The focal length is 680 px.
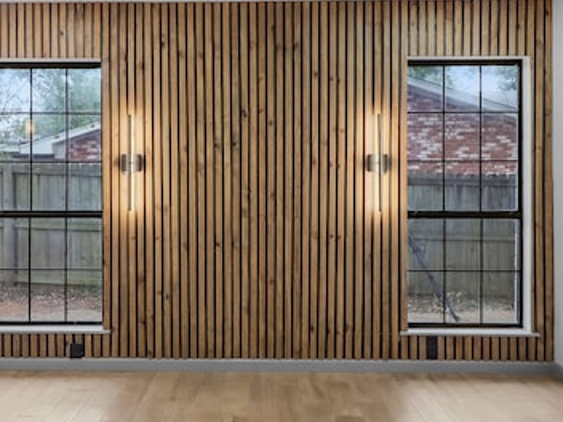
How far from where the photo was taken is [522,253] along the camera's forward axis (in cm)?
546

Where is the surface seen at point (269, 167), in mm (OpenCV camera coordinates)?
(-96, -345, 5285)

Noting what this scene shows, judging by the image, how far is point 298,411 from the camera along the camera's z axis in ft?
14.3

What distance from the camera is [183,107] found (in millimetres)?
5244

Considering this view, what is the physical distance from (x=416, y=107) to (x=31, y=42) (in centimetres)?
312

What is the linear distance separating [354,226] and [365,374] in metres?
1.13

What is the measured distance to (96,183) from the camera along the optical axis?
214 inches

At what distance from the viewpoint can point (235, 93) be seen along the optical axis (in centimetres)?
525

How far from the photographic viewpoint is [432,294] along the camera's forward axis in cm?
559

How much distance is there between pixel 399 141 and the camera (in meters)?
5.30

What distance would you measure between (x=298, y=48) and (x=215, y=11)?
710 millimetres

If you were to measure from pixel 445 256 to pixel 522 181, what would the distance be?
0.84 meters

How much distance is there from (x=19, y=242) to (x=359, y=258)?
2.72 meters

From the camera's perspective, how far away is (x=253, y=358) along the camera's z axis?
5313 millimetres

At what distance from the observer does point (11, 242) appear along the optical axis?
542 cm

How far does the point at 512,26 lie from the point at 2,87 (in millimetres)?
4070

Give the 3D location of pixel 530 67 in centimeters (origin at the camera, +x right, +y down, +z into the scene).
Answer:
(193, -111, 531)

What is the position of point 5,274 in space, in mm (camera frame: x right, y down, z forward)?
(-2241, 512, 5432)
